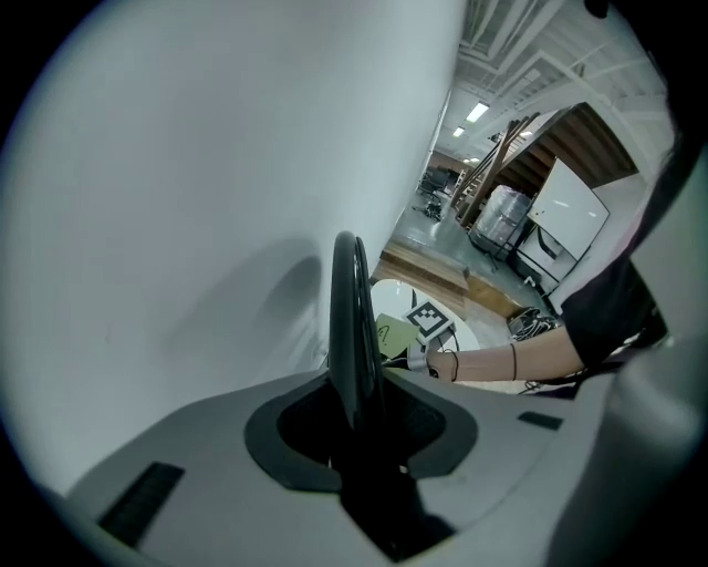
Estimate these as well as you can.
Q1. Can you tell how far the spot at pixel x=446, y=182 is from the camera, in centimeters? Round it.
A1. Roughly 452 cm.

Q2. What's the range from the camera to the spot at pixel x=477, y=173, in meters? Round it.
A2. Roughly 3.14 m.

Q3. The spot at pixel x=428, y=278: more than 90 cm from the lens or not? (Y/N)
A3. Y.

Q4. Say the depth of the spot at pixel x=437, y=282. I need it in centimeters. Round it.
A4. Roughly 174 cm.

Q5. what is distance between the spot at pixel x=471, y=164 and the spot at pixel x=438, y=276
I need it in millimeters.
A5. Roughly 5299 mm.

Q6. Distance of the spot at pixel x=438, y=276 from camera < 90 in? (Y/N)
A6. Y.

